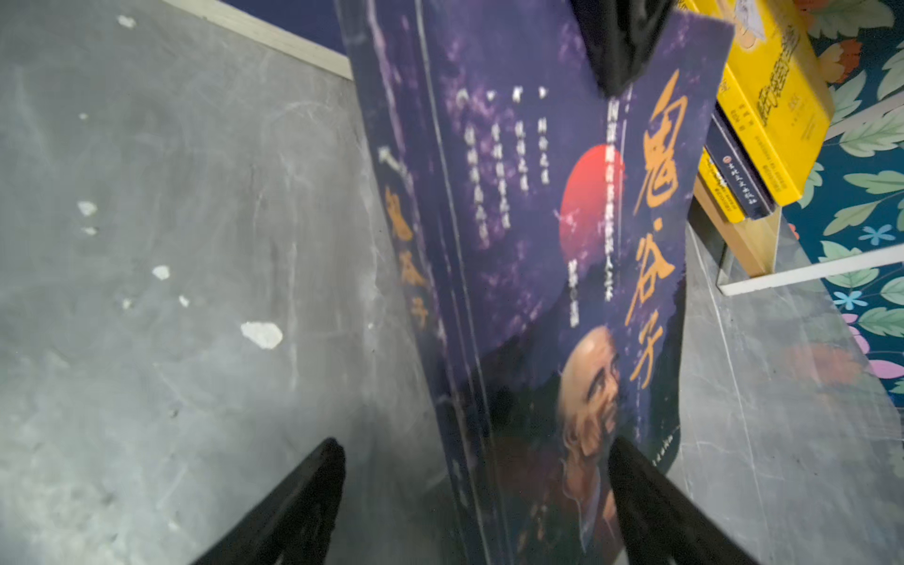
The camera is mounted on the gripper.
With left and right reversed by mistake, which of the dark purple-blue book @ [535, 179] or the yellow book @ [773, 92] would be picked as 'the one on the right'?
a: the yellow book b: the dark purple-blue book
b: the dark purple-blue book
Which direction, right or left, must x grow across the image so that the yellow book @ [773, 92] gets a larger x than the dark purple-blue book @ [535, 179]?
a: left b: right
b: right
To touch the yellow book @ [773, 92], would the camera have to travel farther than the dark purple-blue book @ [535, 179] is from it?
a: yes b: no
a: yes
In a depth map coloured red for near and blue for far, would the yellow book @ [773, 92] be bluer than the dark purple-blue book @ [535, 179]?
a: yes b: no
a: yes
